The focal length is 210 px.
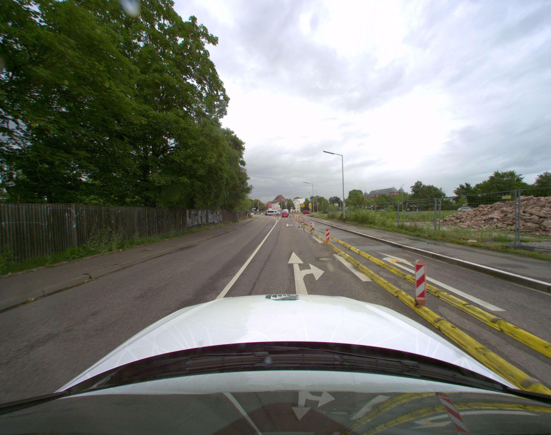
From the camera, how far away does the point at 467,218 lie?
56.5 ft

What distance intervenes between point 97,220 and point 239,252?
638 centimetres

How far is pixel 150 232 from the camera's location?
39.7ft

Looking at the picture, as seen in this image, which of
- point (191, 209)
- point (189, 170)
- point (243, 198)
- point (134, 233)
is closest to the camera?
point (134, 233)

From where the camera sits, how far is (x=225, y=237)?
41.5 ft

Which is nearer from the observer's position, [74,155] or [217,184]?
[74,155]

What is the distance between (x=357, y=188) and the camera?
1631 inches

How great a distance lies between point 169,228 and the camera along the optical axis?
14041 millimetres

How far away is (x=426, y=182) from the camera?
219ft

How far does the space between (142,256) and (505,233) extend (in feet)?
54.4

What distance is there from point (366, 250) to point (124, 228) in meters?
11.1

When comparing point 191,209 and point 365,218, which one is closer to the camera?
point 191,209

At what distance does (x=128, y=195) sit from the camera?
11881mm

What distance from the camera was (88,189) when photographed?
825 centimetres

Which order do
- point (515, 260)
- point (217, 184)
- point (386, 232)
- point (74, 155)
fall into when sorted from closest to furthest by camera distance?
point (515, 260), point (74, 155), point (386, 232), point (217, 184)

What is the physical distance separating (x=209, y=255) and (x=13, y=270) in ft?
16.0

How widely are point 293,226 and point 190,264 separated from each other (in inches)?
584

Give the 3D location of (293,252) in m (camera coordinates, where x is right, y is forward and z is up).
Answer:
(0.50, 7.48, -1.28)

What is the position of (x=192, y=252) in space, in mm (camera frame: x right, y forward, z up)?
(-3373, 7976, -1388)

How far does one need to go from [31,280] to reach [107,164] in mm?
5824

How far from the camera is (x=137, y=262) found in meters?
6.69

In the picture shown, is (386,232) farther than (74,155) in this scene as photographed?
Yes

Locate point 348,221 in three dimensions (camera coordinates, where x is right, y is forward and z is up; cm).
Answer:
(801, 2393, -59)
